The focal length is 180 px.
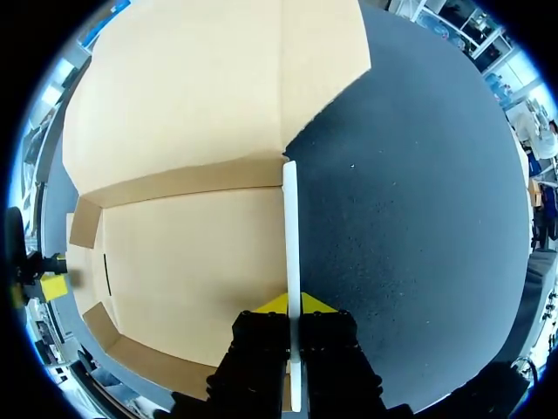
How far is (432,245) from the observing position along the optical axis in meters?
0.109

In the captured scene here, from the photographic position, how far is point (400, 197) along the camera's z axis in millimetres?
111

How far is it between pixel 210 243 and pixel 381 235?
10.8 cm

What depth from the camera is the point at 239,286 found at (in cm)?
10.4

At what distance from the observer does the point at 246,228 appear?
0.104 metres

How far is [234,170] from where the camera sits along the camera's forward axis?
0.104 m

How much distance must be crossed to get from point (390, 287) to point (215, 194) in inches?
5.11

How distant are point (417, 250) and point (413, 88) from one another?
0.157 metres

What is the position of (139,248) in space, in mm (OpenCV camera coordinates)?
(-117, 19, 105)

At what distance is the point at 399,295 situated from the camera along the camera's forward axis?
0.108m

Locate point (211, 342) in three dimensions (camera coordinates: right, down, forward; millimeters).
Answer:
(-58, 86, 103)

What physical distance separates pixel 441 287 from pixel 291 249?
0.440 feet

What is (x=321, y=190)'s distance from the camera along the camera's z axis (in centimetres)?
11.2

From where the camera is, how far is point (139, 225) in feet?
0.344

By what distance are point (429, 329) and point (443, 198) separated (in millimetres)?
112

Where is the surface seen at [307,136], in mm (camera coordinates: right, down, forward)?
(10, -58, 113)

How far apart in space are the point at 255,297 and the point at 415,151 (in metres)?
0.156

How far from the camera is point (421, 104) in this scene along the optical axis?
0.375 ft
